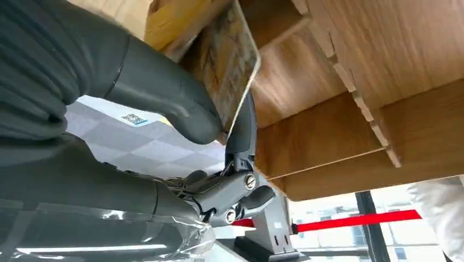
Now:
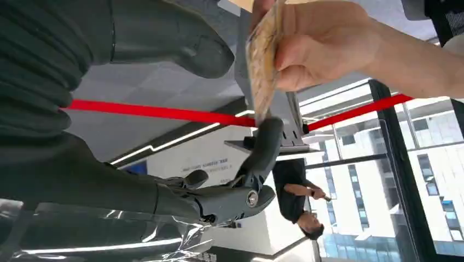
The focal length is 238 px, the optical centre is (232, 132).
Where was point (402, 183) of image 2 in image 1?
out of view
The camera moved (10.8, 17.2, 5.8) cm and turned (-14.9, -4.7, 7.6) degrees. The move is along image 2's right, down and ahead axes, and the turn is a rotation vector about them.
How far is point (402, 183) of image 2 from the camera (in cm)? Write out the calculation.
Match in image 1: out of view, so can't triangulate
Depth ~ 244.4 cm
